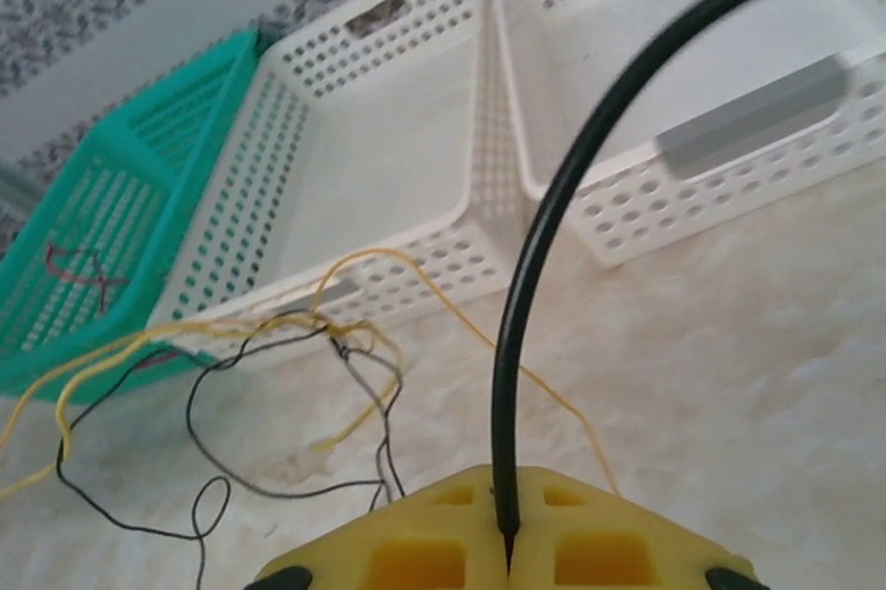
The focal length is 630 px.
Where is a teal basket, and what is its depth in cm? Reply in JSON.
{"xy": [86, 268], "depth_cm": 61.9}
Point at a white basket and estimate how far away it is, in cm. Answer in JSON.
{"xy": [847, 67], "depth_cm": 24.6}
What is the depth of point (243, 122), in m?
0.545
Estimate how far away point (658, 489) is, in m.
0.272
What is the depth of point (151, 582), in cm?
39.3
